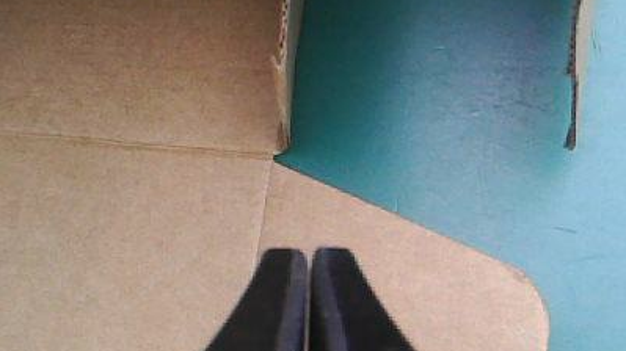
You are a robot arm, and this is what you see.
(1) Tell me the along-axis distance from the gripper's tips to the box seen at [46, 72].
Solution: I'd say 195 millimetres.
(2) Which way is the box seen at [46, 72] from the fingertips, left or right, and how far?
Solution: Close to 104 millimetres to the left.
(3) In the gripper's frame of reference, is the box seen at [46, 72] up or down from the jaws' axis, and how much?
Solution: Shift 28 millimetres down.
